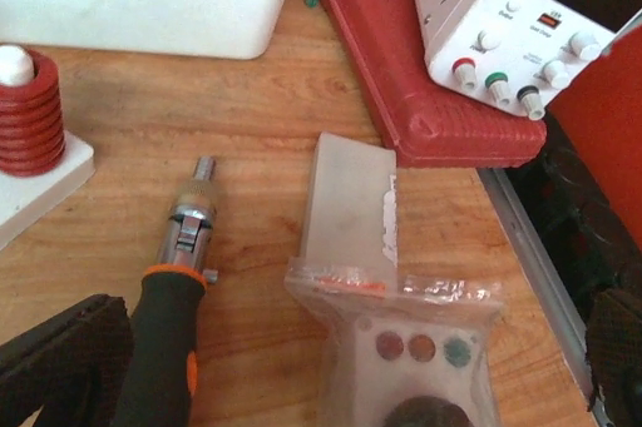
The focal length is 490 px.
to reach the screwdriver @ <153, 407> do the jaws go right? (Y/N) N
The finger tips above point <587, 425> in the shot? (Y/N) Y.
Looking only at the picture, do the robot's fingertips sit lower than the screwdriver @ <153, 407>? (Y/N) N.
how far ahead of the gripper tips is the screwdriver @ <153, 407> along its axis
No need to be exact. About 3 cm.
